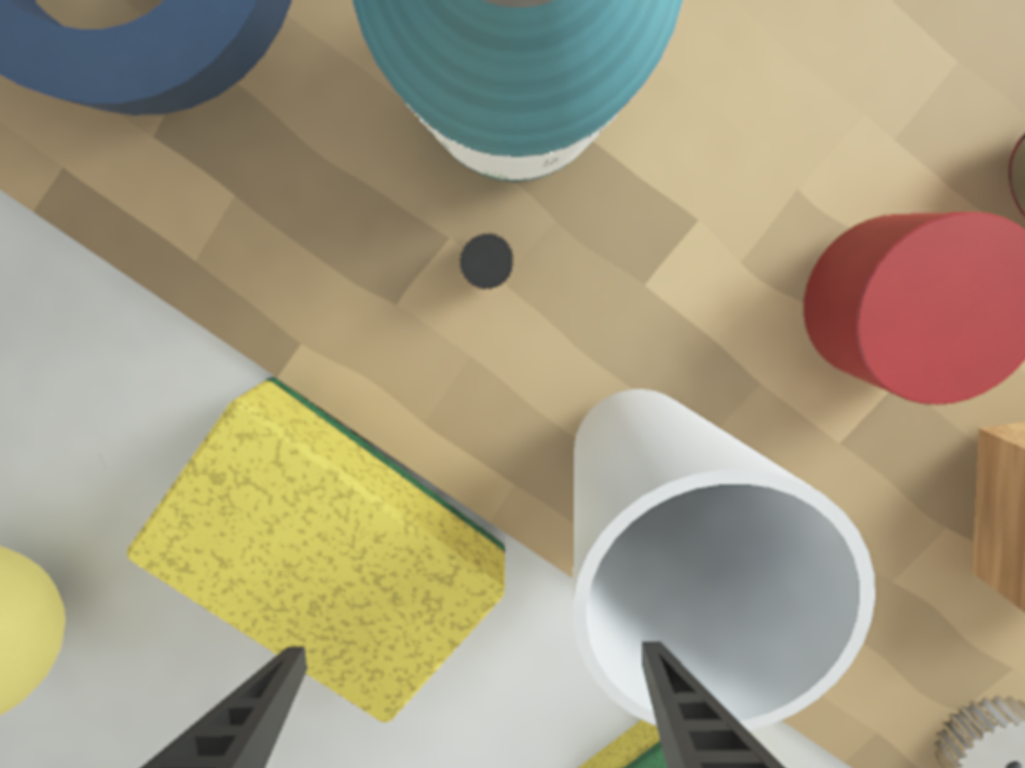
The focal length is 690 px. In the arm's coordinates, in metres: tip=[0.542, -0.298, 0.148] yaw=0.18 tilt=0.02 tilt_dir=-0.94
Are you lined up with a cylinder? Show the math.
Cylinder: at (929, 303)
Where the gripper would land: (492, 440)
Error right in the picture ~ 0.131 m
Error up in the picture ~ 0.052 m
Picture right, in the arm's axes = (cos(yaw), sin(yaw)) = (cos(0.18), sin(0.18)) = (0.984, 0.179)
Picture up, in the arm's axes = (-sin(yaw), cos(yaw)) = (-0.179, 0.984)
Move = error right * picture right + error up * picture up = 0.131 * (0.984, 0.179) + 0.052 * (-0.179, 0.984) = (0.120, 0.075) m
New position = tip + move = (0.542, -0.298) + (0.120, 0.075) = (0.662, -0.223) m
Distance to move = sqrt(0.120**2 + 0.075**2) = 0.142 m
Lined up (within 0.02 m)? 0.142 >= 0.02, so no
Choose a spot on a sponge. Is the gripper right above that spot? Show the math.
Sponge: at (323, 549)
Where the gripper would land: (492, 440)
Error right in the picture ~ -0.056 m
Error up in the picture ~ -0.025 m
Picture right, in the arm's axes = (cos(yaw), sin(yaw)) = (cos(0.18), sin(0.18)) = (0.984, 0.179)
Picture up, in the arm's axes = (-sin(yaw), cos(yaw)) = (-0.179, 0.984)
Move = error right * picture right + error up * picture up = -0.056 * (0.984, 0.179) + (-0.025) * (-0.179, 0.984) = (-0.051, -0.035) m
New position = tip + move = (0.542, -0.298) + (-0.051, -0.035) = (0.491, -0.333) m
Distance to move = sqrt((-0.051)**2 + (-0.035)**2) = 0.062 m
Lined up (within 0.02 m)? 0.062 >= 0.02, so no
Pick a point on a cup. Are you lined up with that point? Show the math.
Cup: at (708, 564)
Where the gripper would land: (492, 440)
Error right in the picture ~ 0.068 m
Error up in the picture ~ -0.025 m
Picture right, in the arm's axes = (cos(yaw), sin(yaw)) = (cos(0.18), sin(0.18)) = (0.984, 0.179)
Picture up, in the arm's axes = (-sin(yaw), cos(yaw)) = (-0.179, 0.984)
Move = error right * picture right + error up * picture up = 0.068 * (0.984, 0.179) + (-0.025) * (-0.179, 0.984) = (0.071, -0.012) m
New position = tip + move = (0.542, -0.298) + (0.071, -0.012) = (0.613, -0.310) m
Distance to move = sqrt(0.071**2 + (-0.012)**2) = 0.072 m
Lined up (within 0.02 m)? 0.072 >= 0.02, so no
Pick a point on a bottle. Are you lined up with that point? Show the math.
Bottle: at (517, 71)
Where the gripper would land: (492, 440)
Error right in the picture ~ 0.010 m
Error up in the picture ~ 0.101 m
Picture right, in the arm's axes = (cos(yaw), sin(yaw)) = (cos(0.18), sin(0.18)) = (0.984, 0.179)
Picture up, in the arm's axes = (-sin(yaw), cos(yaw)) = (-0.179, 0.984)
Move = error right * picture right + error up * picture up = 0.010 * (0.984, 0.179) + 0.101 * (-0.179, 0.984) = (-0.008, 0.101) m
New position = tip + move = (0.542, -0.298) + (-0.008, 0.101) = (0.534, -0.197) m
Distance to move = sqrt((-0.008)**2 + 0.101**2) = 0.101 m
Lined up (within 0.02 m)? 0.101 >= 0.02, so no
